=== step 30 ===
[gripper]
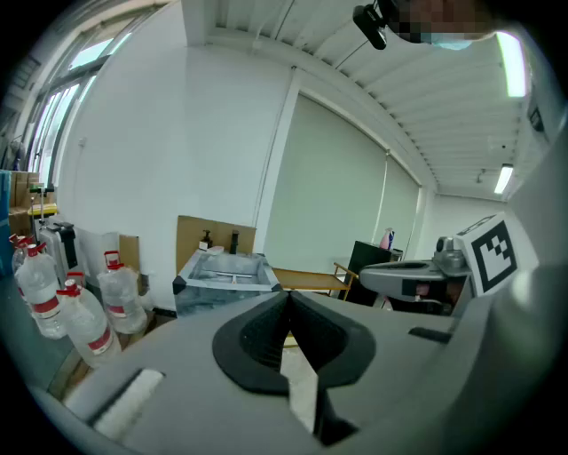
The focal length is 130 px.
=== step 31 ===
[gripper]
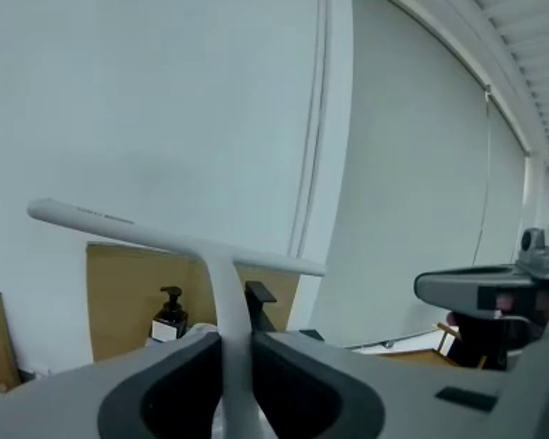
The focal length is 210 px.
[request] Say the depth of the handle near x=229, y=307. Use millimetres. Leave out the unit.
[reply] 106
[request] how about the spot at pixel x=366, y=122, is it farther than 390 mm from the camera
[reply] Yes
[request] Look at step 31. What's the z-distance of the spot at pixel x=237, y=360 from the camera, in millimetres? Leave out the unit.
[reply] 93
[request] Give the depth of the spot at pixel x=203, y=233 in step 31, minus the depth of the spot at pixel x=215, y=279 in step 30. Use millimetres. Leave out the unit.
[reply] -226
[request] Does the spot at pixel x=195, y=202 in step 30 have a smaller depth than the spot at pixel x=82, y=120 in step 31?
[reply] No
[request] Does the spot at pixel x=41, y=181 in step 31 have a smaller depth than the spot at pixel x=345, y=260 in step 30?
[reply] Yes
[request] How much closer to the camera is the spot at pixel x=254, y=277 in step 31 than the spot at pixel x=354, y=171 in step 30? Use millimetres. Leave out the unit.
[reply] 966
